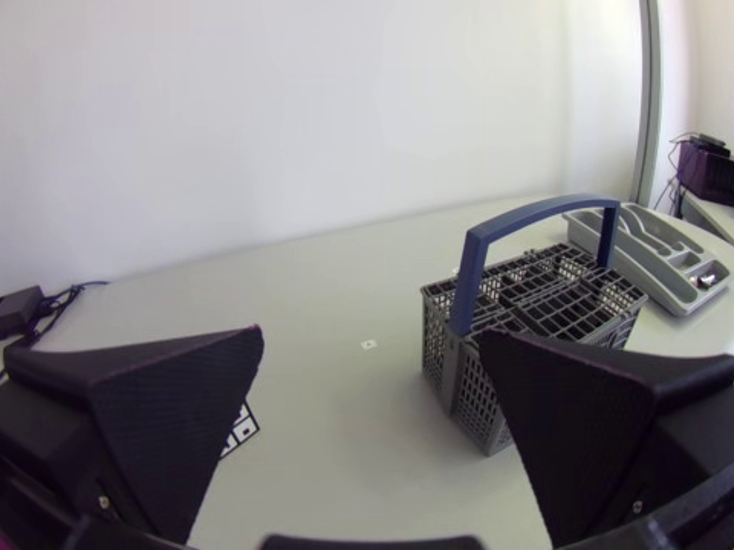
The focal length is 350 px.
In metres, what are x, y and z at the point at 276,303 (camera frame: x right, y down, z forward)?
(-0.147, 0.047, 0.547)

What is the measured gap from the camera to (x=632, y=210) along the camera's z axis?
2.248 feet

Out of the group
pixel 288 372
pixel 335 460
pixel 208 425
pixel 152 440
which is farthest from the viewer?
pixel 288 372

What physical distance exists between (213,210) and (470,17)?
751 millimetres

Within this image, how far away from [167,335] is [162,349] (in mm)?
496

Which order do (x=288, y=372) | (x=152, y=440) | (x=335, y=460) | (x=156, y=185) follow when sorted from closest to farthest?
(x=152, y=440) → (x=335, y=460) → (x=288, y=372) → (x=156, y=185)

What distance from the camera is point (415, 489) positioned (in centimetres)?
27.2

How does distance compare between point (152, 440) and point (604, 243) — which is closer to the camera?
point (152, 440)

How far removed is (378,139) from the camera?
725mm

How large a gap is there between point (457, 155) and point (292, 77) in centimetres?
44.2

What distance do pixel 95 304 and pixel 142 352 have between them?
0.71 m

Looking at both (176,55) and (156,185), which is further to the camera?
(156,185)

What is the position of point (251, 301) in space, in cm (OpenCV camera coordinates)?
(-19.1, 4.6, 55.2)

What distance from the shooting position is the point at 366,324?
489 mm

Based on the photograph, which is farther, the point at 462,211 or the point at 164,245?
the point at 462,211

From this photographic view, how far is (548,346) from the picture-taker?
0.250 ft

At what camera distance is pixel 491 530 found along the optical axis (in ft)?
0.73

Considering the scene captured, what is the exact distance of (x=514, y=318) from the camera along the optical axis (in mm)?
288

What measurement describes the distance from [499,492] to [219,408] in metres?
0.29

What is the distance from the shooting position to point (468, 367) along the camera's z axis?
278 mm

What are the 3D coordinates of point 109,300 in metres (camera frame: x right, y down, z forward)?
(-0.529, 0.063, 0.570)

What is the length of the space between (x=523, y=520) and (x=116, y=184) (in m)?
0.83

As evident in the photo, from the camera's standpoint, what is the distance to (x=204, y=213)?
2.179 feet
